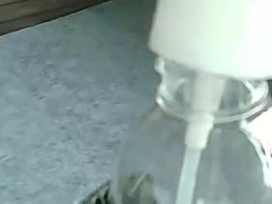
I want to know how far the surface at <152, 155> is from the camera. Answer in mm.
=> 97 millimeters.
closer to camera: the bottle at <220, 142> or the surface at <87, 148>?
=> The bottle at <220, 142>.
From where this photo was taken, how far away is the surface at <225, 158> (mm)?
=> 90 millimeters.
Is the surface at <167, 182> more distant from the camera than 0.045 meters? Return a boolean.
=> True
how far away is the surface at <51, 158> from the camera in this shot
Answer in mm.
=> 412 millimeters.
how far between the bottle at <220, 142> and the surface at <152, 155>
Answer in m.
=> 0.015 meters.
